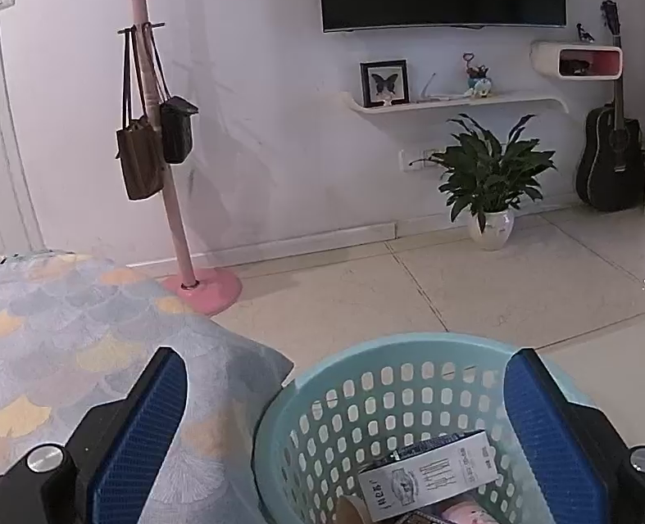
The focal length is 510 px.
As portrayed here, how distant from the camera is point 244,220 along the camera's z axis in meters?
2.073

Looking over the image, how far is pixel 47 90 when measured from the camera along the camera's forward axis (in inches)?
67.26

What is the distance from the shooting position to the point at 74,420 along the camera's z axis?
0.314m

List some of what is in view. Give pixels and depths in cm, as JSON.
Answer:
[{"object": "pale-blue perforated plastic basket", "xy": [302, 421], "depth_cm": 43.1}]

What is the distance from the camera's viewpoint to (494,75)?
1.958m

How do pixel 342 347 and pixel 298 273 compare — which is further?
pixel 298 273

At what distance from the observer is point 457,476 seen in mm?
473

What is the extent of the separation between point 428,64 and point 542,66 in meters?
0.526

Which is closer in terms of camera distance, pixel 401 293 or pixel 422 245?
pixel 401 293

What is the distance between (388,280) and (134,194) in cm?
96.6

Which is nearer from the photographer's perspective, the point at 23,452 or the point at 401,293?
the point at 23,452

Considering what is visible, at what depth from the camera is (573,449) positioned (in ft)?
0.261

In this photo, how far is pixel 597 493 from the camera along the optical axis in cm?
6.8

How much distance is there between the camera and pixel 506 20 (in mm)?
1803

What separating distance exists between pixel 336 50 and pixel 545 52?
91.2 cm

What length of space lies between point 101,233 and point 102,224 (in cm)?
4.3

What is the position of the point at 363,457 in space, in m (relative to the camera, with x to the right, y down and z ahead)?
(0.041, 0.205, 0.502)

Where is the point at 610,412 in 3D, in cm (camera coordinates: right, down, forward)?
(43.4, 23.6, 65.6)
